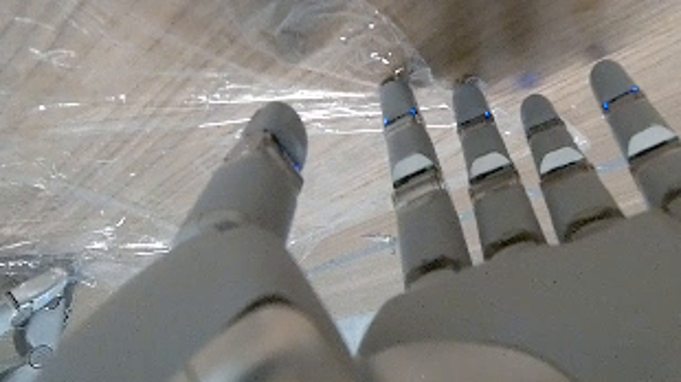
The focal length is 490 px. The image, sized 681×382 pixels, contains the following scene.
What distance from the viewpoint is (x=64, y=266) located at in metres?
0.399

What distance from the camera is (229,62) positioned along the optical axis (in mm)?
174

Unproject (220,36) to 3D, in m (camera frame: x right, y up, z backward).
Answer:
(-0.037, 0.046, -0.162)

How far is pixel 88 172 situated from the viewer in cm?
25.4

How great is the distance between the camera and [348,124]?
0.216 m

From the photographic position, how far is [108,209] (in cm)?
30.2

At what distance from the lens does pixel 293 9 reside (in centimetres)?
15.1

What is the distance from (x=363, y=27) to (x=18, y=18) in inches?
3.90

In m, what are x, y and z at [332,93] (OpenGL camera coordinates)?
(-0.002, 0.035, -0.192)

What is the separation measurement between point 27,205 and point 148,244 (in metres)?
0.079

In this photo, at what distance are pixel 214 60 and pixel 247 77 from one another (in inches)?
0.53

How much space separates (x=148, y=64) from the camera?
177mm

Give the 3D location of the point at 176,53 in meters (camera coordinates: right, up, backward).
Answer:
(-0.053, 0.043, -0.171)

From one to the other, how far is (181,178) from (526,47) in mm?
179

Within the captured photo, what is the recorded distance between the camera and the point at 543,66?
0.183 meters

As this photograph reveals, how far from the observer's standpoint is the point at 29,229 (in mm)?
330
